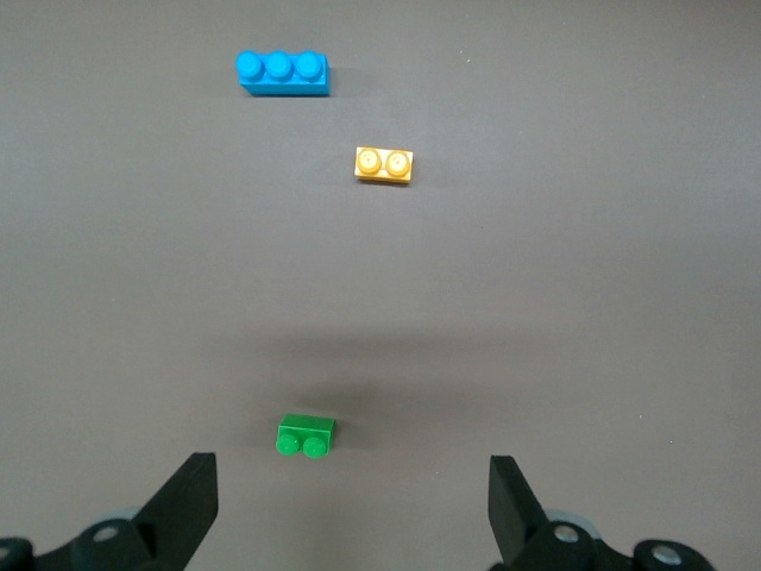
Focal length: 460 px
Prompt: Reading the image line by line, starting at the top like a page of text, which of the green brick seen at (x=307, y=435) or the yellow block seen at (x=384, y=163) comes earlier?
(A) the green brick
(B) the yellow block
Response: (B)

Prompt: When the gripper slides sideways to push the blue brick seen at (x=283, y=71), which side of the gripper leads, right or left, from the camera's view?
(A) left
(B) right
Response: (A)

